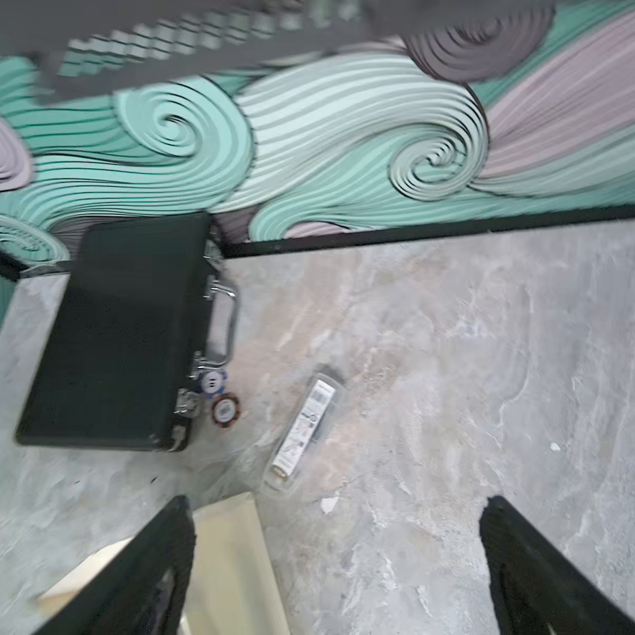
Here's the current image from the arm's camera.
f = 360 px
> Give the depth of the black case located at (121, 362) relative to the camera. (Unit: millimetres) Roughly is fine.
442 millimetres
> Estimate the black case located at (121, 362)'s real width, not how big it looks in the image. (Unit: millimetres) Roughly is fine.
234 millimetres
